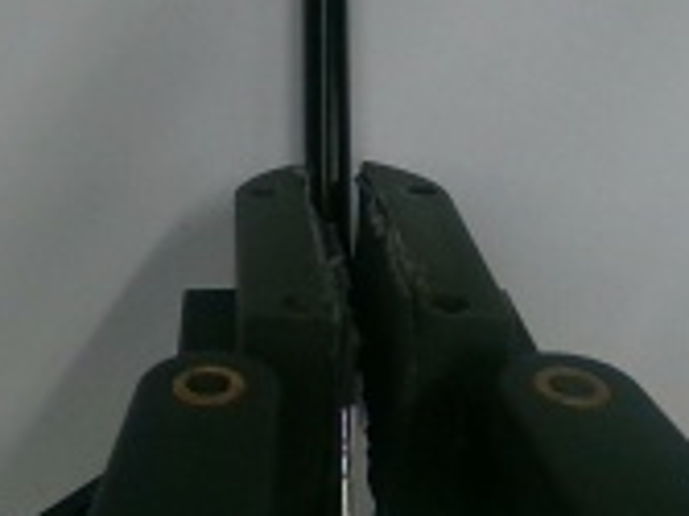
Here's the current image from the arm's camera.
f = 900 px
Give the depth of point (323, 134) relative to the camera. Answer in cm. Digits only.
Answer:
11.3
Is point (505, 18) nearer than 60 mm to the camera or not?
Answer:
No
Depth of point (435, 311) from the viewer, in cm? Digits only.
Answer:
7.6
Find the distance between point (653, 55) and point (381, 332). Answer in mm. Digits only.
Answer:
62
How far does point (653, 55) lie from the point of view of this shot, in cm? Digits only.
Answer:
12.1
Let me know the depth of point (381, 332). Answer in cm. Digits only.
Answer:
8.5
